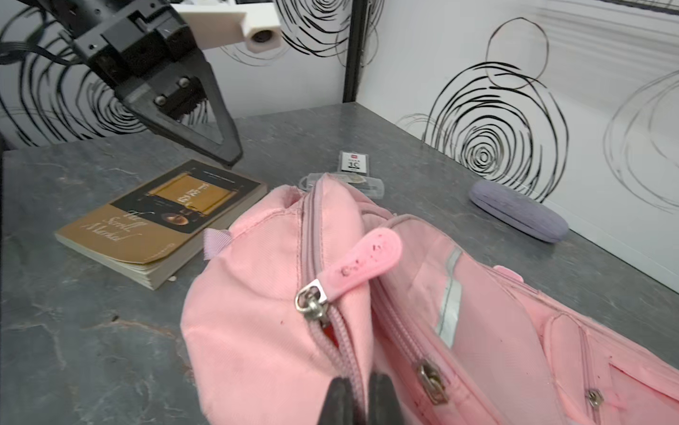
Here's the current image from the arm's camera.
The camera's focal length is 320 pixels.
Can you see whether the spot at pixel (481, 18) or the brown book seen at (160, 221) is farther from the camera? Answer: spot at pixel (481, 18)
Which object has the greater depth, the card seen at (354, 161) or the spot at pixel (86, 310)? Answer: card seen at (354, 161)
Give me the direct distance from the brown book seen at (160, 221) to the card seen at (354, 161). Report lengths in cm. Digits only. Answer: 33.3
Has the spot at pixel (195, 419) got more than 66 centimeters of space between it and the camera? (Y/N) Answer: N.
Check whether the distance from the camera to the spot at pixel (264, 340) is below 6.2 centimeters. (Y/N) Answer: N.
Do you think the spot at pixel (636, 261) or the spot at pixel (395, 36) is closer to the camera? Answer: spot at pixel (636, 261)
